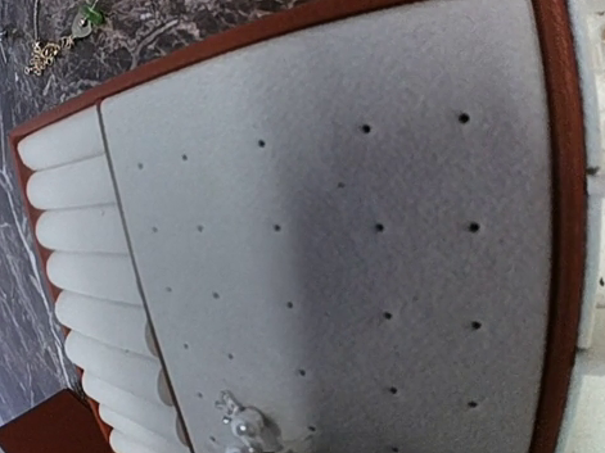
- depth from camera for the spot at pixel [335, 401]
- About 3.1 inches
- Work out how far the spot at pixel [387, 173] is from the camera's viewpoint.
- About 2.4 inches
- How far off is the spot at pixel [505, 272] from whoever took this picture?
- About 2.2 inches
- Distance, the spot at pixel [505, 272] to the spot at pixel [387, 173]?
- About 0.8 inches
